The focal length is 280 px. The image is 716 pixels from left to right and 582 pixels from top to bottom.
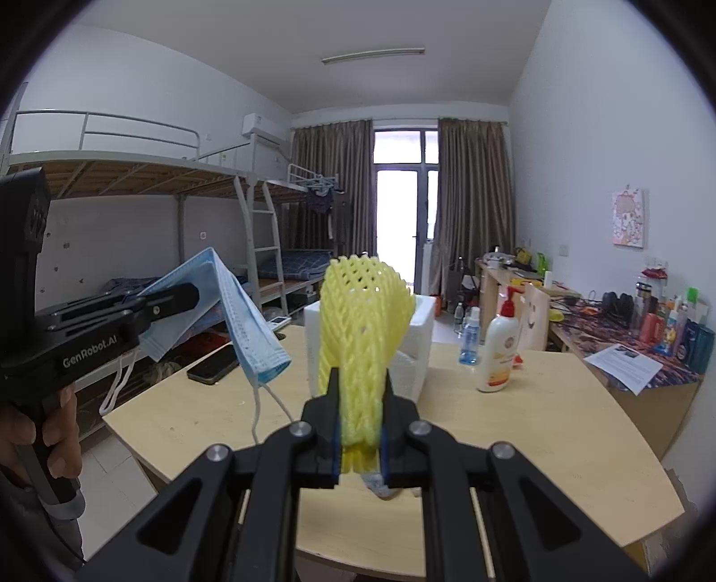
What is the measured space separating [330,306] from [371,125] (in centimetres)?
424.2

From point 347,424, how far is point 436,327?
119.90 inches

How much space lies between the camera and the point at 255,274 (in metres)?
1.893

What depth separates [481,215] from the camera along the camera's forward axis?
3.304 m

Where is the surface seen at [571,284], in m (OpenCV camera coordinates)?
(1.567, -0.153, 1.566)

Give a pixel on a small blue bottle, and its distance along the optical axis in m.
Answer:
(468,343), 0.566 m

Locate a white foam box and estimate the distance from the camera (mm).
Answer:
(423, 331), 356 mm

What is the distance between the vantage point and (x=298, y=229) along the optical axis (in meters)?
4.116

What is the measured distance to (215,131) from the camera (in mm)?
2391

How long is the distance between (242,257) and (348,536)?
3.528 m

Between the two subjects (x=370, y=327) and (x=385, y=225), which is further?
(x=385, y=225)

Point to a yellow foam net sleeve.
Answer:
[362,323]

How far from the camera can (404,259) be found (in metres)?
3.970

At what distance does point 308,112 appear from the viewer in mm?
3626

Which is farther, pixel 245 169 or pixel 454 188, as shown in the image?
pixel 454 188

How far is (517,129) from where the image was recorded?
2553mm

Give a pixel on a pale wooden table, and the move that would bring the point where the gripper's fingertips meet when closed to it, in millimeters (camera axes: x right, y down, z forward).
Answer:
(514,425), offset (249, 157, 227)

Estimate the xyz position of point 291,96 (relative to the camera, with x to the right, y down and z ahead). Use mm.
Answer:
(-986, -3066, 3088)

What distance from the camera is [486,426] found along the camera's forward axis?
0.367 meters

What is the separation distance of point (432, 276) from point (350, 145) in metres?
2.281

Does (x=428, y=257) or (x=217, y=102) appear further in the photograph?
(x=428, y=257)

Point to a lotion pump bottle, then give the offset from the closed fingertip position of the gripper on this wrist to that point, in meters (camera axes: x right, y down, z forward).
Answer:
(499, 354), offset (0.246, 0.050, 0.304)
